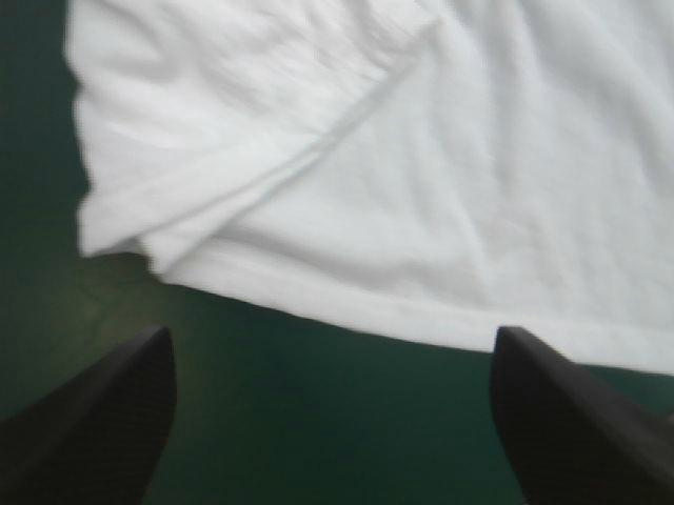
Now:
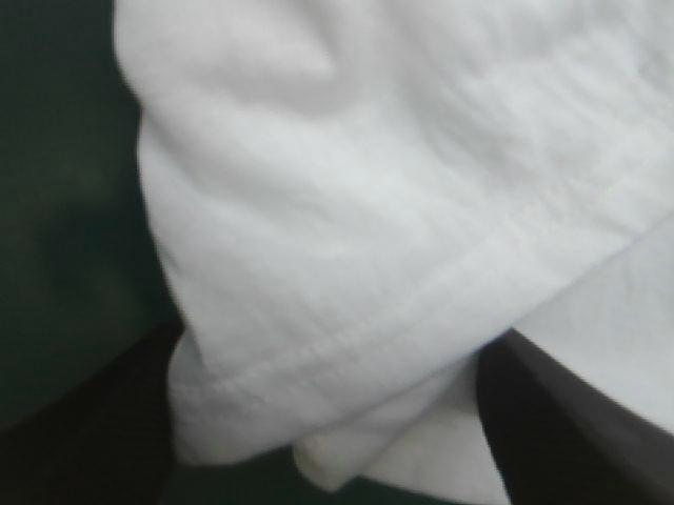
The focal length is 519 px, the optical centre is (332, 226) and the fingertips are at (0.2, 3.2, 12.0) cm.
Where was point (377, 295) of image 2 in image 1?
[186, 160]
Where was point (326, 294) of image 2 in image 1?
[160, 159]
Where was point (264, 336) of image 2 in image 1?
[128, 177]
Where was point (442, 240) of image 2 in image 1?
[225, 138]
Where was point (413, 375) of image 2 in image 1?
[203, 198]
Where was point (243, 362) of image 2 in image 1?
[116, 190]
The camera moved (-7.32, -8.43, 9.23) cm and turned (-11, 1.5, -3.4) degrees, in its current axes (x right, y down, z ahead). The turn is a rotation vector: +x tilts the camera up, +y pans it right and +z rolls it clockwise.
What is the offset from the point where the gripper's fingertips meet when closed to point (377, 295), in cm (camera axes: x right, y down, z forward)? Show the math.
Match in image 1: (186, 160)
Lens distortion: small
Corrected for the turn = (186, 160) rotated by (11, -1.5, 3.4) degrees = (172, 44)
Shift in y = 44 - 295 = -251 px
Pixels from centre = 44 - 226 = -182 px
Depth = (focal length × move down - pixels from centre × move ahead) / shift = (519 × (-8.43) - (-182) × 9.23) / (-251) = (-4375.17 - (-1679.86)) / (-251) = -2695.31 / (-251) = 10.7 cm
Right of the camera = (x - centre x) × depth / focal length = (377 - 332) × 10.7 / 519 = 0.9 cm
Down from the camera = (y - centre y) × depth / focal length = (295 - 226) × 10.7 / 519 = 1.4 cm
From the fingertips = (right, down, depth) - fingertips = (0.9, 1.4, 10.7) - (0.2, 3.2, 12.0) = (0.7, -1.8, -1.3) cm
Is that point where the fingertips would close? no
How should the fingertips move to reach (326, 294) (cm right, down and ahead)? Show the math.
Match in image 1: (160, 159)
Lens distortion: small
Corrected for the turn = (160, 159) rotated by (11, -1.5, 3.4) degrees = (144, 41)
Shift in y = 41 - 294 = -253 px
Pixels from centre = 41 - 226 = -185 px
Depth = (focal length × move down - pixels from centre × move ahead) / shift = (519 × (-8.43) - (-185) × 9.23) / (-253) = (-4375.17 - (-1707.55)) / (-253) = -2667.62 / (-253) = 10.5 cm
Right of the camera = (x - centre x) × depth / focal length = (326 - 332) × 10.5 / 519 = -0.1 cm
Down from the camera = (y - centre y) × depth / focal length = (294 - 226) × 10.5 / 519 = 1.4 cm
From the fingertips = (right, down, depth) - fingertips = (-0.1, 1.4, 10.5) - (0.2, 3.2, 12.0) = (-0.3, -1.8, -1.5) cm
Is that point where the fingertips would close? no
